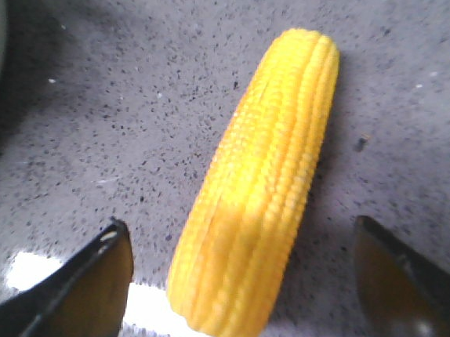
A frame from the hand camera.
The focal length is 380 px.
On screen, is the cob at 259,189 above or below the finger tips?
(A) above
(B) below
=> A
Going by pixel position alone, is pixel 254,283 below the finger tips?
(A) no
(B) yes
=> B
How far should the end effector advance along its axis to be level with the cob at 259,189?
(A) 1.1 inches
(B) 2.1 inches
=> B
